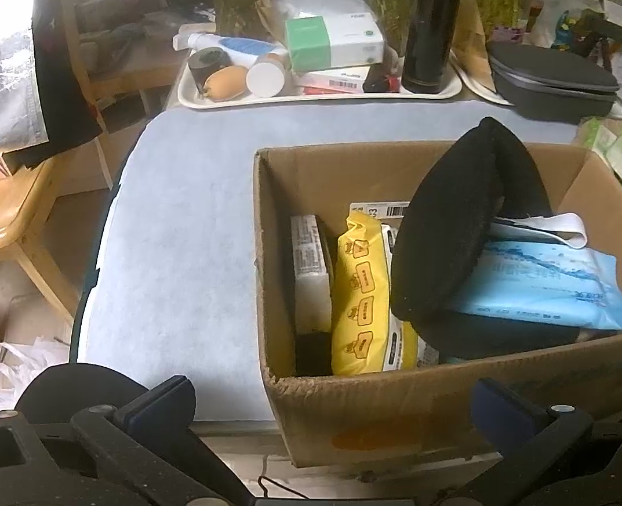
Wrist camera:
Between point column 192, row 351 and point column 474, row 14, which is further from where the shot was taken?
Point column 474, row 14 is more distant.

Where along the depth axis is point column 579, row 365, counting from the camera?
Roughly 189mm from the viewpoint.

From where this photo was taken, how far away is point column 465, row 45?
595mm or so.

